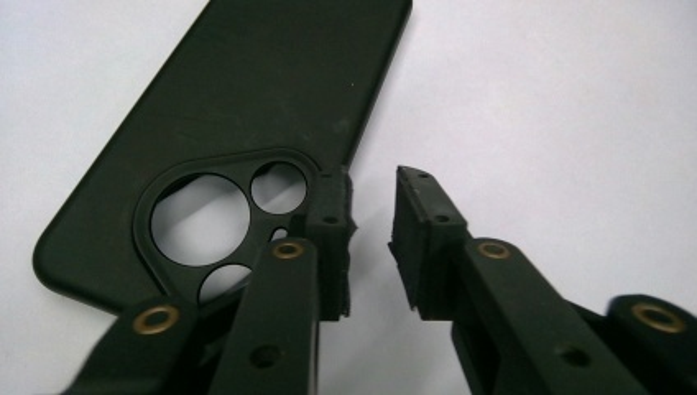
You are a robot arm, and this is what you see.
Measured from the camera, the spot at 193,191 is 12.6 cm away.
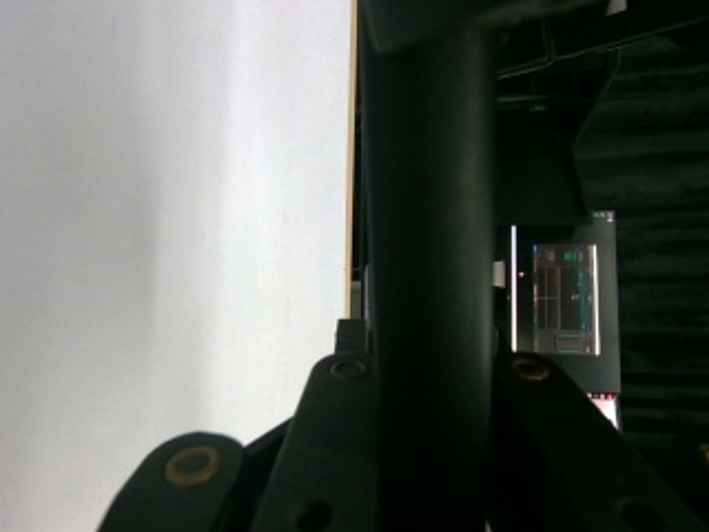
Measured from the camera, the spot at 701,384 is 222.1 cm away.
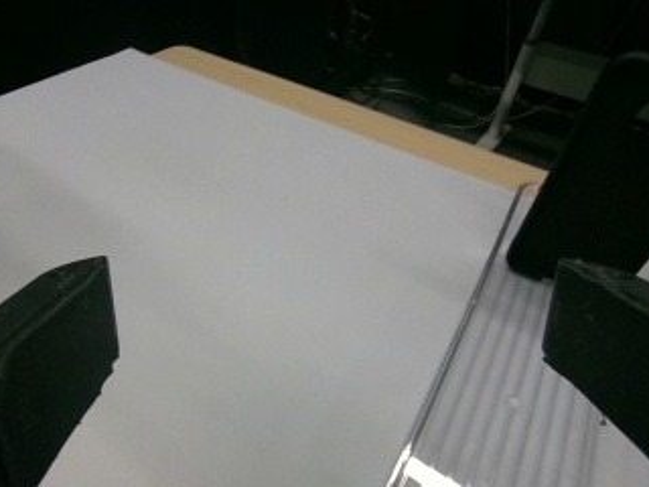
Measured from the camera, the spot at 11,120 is 45.4 cm away.
